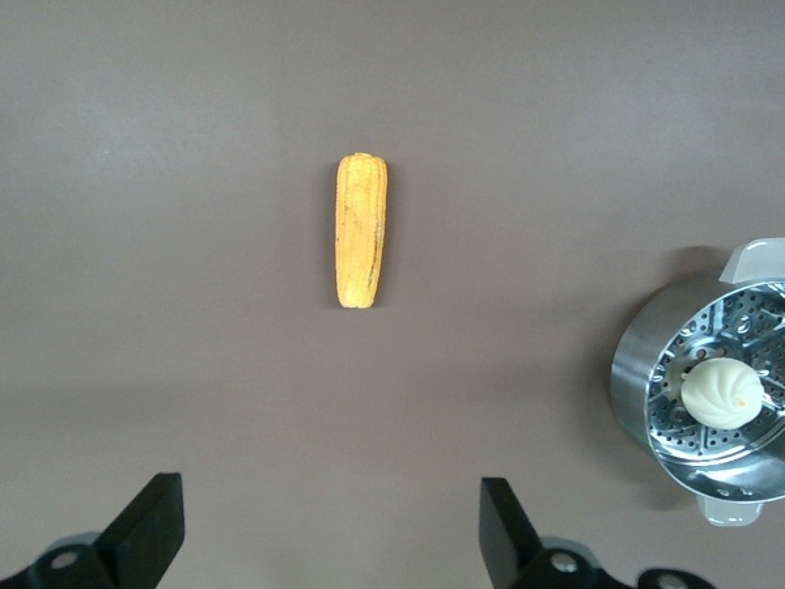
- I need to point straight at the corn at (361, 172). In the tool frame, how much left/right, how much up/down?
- 0.3 inches to the right, 5.8 inches up
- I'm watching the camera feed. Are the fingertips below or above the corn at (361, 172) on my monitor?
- below
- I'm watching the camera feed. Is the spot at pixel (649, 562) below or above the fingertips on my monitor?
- below
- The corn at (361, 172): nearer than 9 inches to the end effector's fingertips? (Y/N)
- N
